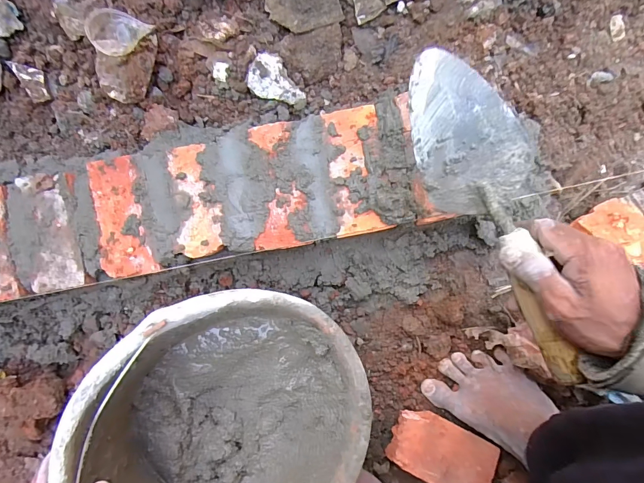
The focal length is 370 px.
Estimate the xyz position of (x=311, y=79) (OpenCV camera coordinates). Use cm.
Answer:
(-1.6, -22.6, 52.4)

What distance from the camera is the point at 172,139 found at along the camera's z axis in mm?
503

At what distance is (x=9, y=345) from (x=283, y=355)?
44.7cm

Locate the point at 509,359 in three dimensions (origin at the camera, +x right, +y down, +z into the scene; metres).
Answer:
(0.240, 0.153, 0.482)

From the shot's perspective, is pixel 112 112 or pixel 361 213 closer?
pixel 361 213

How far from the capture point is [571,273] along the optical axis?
0.935ft

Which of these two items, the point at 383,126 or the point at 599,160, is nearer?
the point at 383,126

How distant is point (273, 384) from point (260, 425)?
5.2cm

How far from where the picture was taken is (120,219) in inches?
18.11

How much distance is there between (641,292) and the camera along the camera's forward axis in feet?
0.90

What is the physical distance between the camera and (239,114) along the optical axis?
52.3cm

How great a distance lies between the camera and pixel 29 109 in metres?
0.53

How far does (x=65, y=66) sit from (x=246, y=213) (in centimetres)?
37.9

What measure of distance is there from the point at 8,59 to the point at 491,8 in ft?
2.24

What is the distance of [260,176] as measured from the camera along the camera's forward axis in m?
0.46

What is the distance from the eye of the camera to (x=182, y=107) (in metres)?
0.54

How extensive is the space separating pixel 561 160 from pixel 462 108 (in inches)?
9.80

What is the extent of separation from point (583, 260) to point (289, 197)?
29.8cm

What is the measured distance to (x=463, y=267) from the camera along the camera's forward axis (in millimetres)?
510

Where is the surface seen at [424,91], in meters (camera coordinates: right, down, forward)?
(0.090, -0.133, 0.342)

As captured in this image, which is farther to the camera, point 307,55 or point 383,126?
point 307,55
